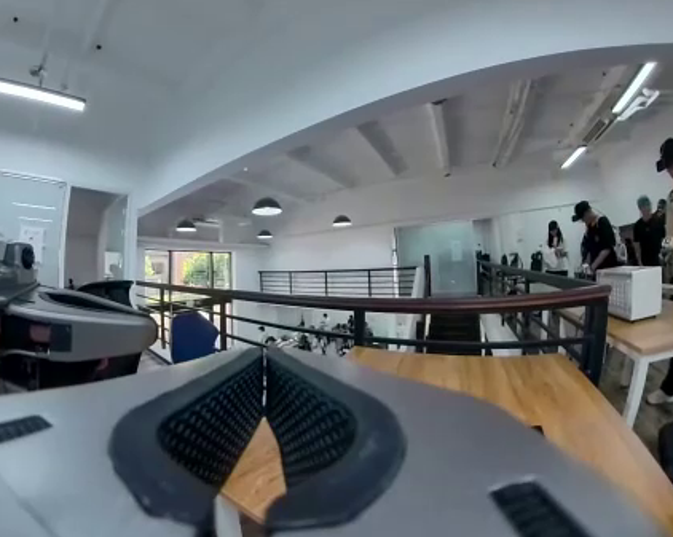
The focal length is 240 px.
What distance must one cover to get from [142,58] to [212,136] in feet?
4.94

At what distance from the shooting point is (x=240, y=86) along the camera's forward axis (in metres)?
1.76

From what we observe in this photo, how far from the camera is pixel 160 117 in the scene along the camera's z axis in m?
2.51

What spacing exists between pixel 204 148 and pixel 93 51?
6.385 feet

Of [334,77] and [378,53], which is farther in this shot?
[334,77]

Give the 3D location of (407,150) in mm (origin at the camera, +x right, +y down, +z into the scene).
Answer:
(1721, -2591, 5153)

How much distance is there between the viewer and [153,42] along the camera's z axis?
1.37 m

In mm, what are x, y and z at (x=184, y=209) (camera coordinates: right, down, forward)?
(-4052, -1522, 5417)

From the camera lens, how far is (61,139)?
4.979ft

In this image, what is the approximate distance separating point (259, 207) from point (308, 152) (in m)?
1.87

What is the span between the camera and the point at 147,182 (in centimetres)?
258.0

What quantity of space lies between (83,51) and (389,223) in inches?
283.70

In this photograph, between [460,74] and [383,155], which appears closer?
[460,74]

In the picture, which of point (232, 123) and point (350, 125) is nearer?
point (350, 125)

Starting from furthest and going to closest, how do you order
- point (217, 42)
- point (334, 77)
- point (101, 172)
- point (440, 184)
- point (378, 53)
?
point (440, 184)
point (101, 172)
point (217, 42)
point (334, 77)
point (378, 53)

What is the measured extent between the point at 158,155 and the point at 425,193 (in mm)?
6241

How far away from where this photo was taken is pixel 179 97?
2.27m

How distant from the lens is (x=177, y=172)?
2206 millimetres

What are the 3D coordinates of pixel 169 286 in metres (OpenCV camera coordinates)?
(-1.934, 0.274, 2.401)

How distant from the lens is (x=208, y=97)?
1982mm

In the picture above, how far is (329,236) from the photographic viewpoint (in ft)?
23.87

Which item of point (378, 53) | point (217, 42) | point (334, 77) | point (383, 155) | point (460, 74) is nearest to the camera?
point (460, 74)

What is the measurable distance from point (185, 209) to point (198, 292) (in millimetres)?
4684
